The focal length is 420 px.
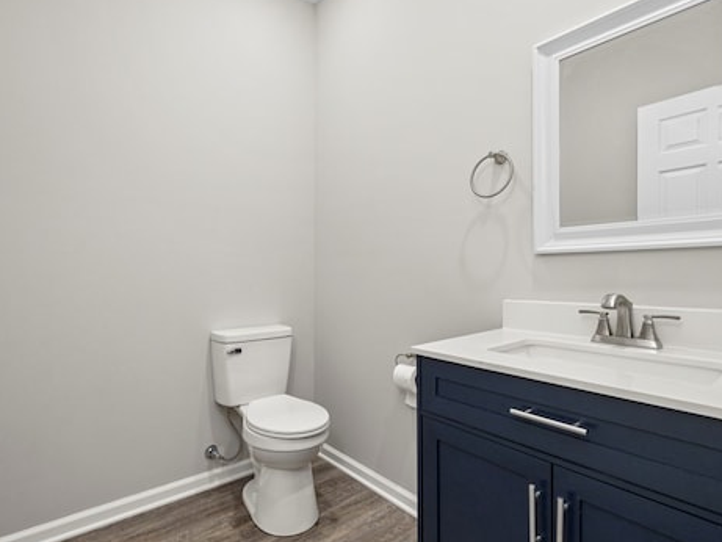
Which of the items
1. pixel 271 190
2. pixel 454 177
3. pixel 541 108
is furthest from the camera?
pixel 271 190

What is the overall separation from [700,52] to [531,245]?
656 mm

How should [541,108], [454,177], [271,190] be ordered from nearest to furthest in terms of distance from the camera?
[541,108], [454,177], [271,190]

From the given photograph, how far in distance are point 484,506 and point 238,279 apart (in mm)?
1535

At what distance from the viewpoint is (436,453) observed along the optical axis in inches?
47.5

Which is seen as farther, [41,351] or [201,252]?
[201,252]

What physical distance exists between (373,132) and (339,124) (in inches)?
11.7

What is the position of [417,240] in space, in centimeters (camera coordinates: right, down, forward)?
(24, -13, 189)

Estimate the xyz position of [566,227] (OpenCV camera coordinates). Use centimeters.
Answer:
(67, -14, 143)

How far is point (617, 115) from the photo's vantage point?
1.35 m

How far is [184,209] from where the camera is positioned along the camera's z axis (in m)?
1.97

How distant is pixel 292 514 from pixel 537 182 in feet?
5.21

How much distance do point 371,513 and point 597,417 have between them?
131 centimetres

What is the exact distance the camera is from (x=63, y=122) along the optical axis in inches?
65.1

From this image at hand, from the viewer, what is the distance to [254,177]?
222cm

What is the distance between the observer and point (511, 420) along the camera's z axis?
1027 mm

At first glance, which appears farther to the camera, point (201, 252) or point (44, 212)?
point (201, 252)

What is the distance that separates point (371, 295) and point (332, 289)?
323 mm

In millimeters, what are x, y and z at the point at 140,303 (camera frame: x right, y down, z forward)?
(-992, 146, 1832)

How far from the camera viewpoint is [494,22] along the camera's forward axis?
1624mm

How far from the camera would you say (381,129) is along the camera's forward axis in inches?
81.1

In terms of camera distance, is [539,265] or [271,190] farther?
[271,190]

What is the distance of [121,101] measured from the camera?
70.8 inches
